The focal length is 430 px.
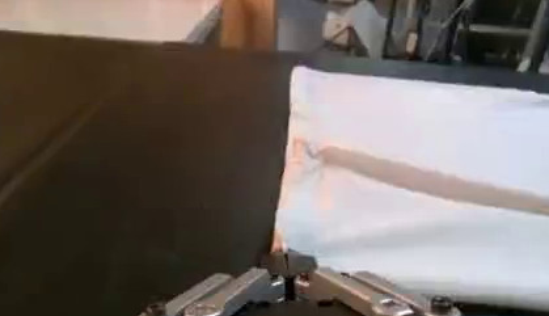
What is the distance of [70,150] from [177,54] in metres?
0.269

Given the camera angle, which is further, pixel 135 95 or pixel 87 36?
pixel 87 36

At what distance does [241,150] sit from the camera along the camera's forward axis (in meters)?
0.348

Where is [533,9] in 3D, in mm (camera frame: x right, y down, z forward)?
(2176, -1242, 3657)

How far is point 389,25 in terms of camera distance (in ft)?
11.124

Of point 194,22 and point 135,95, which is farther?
point 194,22

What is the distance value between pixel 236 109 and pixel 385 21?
10.970 feet

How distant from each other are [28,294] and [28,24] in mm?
598

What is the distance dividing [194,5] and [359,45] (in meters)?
2.804

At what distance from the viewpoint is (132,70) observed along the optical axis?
49.6 centimetres

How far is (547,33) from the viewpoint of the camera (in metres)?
2.285

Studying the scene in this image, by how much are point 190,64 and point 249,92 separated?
11.3 cm

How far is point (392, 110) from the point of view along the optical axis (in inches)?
17.20

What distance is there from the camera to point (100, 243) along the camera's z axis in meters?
0.241

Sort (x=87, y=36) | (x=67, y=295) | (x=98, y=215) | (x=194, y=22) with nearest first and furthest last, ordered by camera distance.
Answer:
(x=67, y=295)
(x=98, y=215)
(x=87, y=36)
(x=194, y=22)

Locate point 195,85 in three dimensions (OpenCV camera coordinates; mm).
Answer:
(-85, -78, 467)

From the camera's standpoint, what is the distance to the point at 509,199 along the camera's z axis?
31.3 cm

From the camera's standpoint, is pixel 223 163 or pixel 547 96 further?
pixel 547 96

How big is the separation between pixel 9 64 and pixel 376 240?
45.9 centimetres

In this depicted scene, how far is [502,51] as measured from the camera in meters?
3.948

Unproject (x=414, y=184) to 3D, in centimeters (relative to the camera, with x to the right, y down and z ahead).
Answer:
(10.5, 2.0, 32.8)

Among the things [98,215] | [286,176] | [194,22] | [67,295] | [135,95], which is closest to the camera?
[67,295]

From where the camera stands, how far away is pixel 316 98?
0.449m
